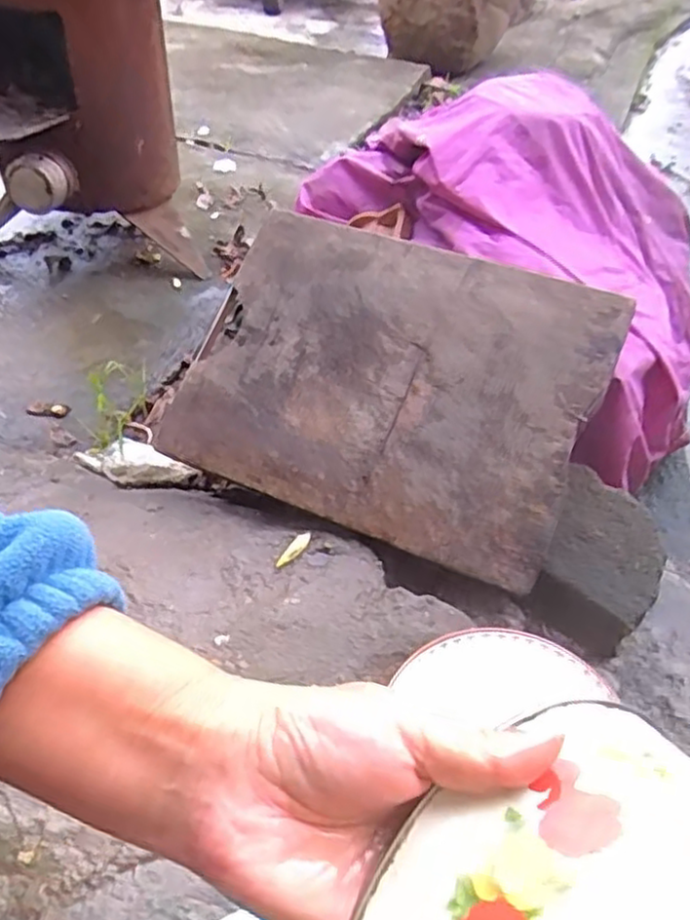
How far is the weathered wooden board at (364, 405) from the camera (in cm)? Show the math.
Endpoints: (198, 352), (566, 487)
Actual span: about 38.4 cm
Apparent span = sqrt((566 - 198)^2 + (487 - 352)^2) = 392 px
Focal length: about 720 px
Depth = focal length * actual span / apparent span = 720 * 38.4 / 392 = 70.5 cm
